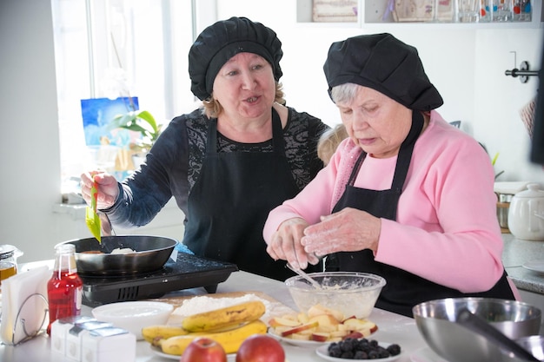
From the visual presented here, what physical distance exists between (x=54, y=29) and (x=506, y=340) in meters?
3.79

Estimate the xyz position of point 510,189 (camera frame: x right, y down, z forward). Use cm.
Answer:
(103, 4, 333)

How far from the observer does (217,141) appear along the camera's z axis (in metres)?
2.79

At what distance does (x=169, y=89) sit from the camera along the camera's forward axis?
515 cm

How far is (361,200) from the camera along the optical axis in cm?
217

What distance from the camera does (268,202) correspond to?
2.70 metres

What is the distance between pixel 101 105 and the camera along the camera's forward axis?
4719 mm

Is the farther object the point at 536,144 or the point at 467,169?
the point at 467,169

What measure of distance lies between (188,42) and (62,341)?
370cm

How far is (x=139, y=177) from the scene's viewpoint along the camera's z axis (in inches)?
110

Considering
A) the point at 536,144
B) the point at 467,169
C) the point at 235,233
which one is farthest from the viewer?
the point at 235,233

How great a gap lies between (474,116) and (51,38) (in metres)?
2.23

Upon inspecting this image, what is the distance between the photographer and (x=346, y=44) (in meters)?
2.08

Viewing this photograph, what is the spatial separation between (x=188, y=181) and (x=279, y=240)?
0.79 metres

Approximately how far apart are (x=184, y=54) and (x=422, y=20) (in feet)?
7.14

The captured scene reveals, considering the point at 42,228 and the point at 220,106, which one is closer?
the point at 220,106

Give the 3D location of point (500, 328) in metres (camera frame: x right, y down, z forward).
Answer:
(0.43, 0.28, 1.44)

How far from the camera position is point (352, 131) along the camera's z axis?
83.5 inches

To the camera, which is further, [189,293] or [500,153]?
[500,153]

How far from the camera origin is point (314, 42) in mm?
4582

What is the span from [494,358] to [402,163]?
0.81 metres

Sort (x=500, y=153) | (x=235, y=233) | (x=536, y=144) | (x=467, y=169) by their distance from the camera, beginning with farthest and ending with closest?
(x=500, y=153) → (x=235, y=233) → (x=467, y=169) → (x=536, y=144)

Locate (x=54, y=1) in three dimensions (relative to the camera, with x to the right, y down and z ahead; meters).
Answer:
(-1.30, -1.08, 4.60)
